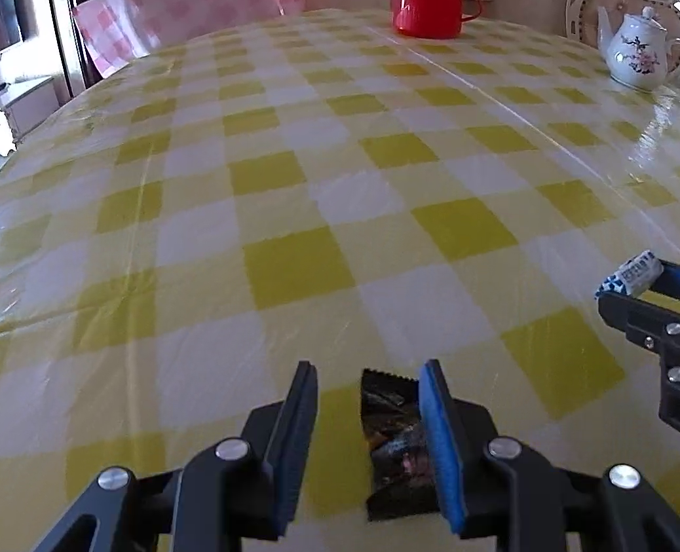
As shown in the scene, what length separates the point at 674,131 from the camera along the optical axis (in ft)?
1.388

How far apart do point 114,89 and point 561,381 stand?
70.7cm

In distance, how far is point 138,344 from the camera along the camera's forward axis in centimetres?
19.7

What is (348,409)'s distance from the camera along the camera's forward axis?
172 millimetres

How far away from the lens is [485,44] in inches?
25.78

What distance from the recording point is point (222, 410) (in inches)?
6.74

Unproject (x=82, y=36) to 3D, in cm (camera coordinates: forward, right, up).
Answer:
(88.3, -80.6, 72.2)

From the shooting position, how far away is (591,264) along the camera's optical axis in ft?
0.758

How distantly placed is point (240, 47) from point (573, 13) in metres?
1.247

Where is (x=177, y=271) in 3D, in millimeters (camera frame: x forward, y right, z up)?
(235, -100, 3)

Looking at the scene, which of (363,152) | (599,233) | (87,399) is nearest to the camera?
(87,399)

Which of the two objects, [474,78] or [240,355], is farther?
[474,78]

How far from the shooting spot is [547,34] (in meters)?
0.821

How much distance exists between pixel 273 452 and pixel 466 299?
0.537 feet

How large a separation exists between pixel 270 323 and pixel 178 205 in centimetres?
13.9

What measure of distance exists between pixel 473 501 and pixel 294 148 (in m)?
0.321

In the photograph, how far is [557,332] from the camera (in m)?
0.195

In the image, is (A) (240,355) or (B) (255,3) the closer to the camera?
(A) (240,355)

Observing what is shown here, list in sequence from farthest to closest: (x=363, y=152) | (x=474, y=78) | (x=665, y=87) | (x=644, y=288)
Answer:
(x=665, y=87), (x=474, y=78), (x=363, y=152), (x=644, y=288)

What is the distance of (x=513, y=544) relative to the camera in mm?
49

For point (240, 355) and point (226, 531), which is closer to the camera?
point (226, 531)

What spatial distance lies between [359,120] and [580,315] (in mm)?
278

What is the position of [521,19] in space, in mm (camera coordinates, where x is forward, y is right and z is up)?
(1224, 689, 1009)
